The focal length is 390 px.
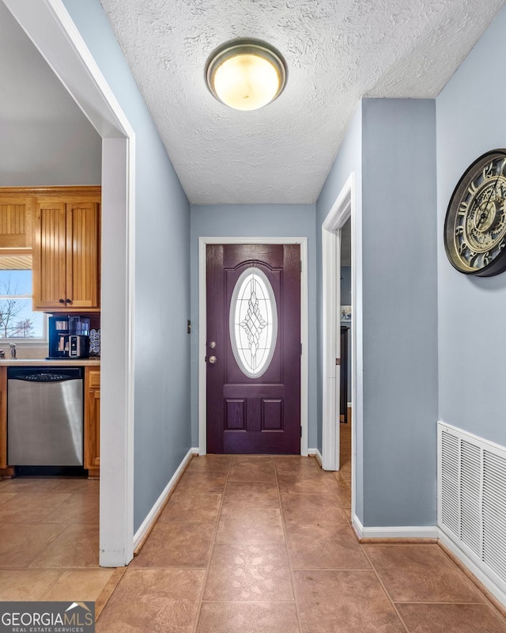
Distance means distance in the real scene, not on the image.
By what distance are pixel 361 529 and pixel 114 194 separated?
2195 millimetres

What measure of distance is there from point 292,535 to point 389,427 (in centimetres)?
82

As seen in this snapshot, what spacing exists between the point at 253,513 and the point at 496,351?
172 cm

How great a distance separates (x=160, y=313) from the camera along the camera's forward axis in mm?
2592

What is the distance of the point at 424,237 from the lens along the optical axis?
7.18ft

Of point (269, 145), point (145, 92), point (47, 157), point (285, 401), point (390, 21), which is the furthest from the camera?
point (285, 401)

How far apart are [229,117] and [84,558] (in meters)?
2.55

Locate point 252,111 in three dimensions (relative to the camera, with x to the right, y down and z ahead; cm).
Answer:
(0, -121, 231)

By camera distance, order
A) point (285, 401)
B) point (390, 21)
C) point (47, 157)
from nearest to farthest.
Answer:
1. point (390, 21)
2. point (47, 157)
3. point (285, 401)

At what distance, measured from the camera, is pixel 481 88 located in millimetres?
1790

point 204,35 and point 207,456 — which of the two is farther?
point 207,456

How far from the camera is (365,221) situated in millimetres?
2176

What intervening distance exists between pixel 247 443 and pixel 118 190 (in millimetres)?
2719

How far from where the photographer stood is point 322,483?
302 centimetres

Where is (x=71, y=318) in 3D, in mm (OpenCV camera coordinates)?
(-1577, 17, 3398)

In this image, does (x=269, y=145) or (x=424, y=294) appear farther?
(x=269, y=145)

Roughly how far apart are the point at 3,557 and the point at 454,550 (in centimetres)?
227

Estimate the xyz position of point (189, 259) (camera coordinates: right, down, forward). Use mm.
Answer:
(-617, -548, 3791)

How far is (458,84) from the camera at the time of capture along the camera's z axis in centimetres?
198

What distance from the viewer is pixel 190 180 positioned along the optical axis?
332 centimetres

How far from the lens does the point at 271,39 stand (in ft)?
5.74

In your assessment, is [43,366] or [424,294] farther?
[43,366]

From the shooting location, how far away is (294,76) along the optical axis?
6.59ft
